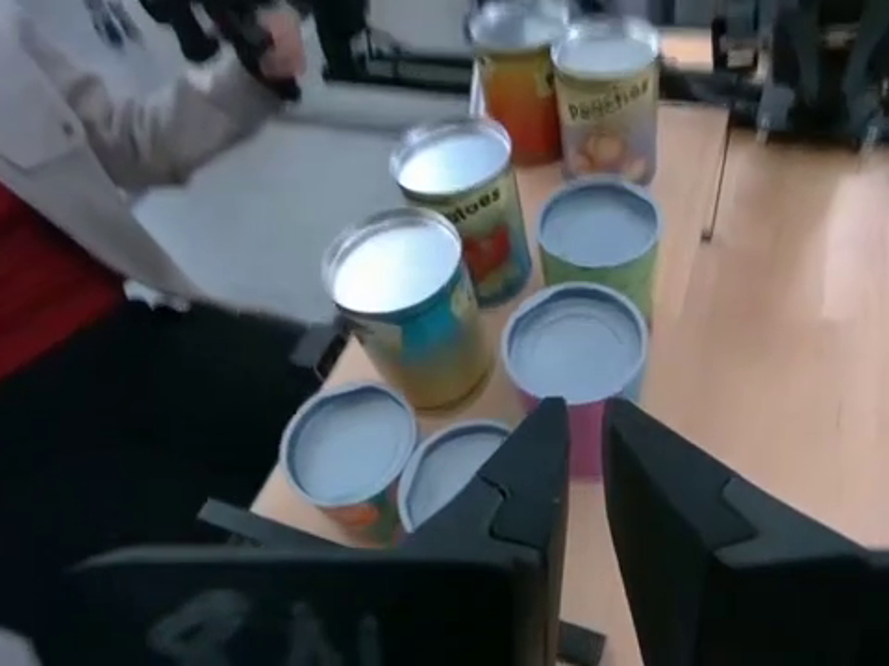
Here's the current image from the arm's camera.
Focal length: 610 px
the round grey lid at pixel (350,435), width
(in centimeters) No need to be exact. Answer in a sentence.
That'd be about 6 cm.
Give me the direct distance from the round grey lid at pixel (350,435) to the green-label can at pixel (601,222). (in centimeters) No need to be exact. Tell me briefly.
Looks like 16 cm.
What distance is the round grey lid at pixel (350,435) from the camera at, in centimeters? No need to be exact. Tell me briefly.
Somewhere near 28 cm.
